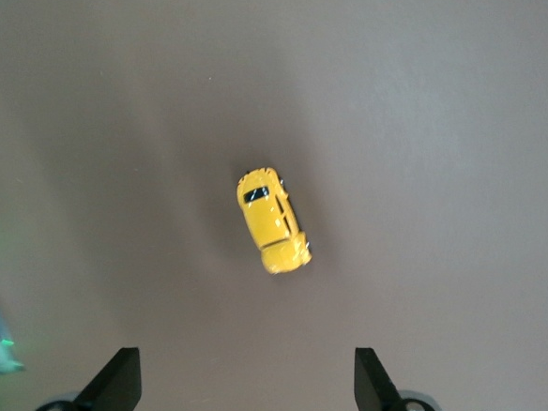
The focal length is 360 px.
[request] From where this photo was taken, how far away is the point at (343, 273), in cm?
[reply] Looks like 37.3cm.
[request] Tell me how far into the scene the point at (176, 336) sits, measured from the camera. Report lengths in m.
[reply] Its depth is about 0.426m.
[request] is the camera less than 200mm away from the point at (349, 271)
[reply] nope
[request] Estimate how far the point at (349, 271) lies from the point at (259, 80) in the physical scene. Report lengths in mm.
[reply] That's roughly 209mm.
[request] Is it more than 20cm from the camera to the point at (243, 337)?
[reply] yep
